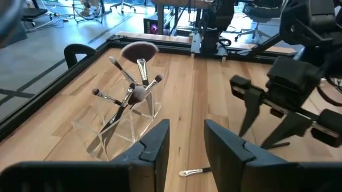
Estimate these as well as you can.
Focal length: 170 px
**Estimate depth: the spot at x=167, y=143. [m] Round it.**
About 0.09 m.

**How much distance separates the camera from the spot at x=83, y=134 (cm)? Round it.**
About 32 cm.

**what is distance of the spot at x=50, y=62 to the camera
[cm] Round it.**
About 229 cm.

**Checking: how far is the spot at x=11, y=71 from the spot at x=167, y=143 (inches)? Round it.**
About 110 in.

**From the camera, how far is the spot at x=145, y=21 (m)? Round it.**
About 2.35 m.

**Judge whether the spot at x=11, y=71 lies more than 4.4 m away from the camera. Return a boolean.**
False

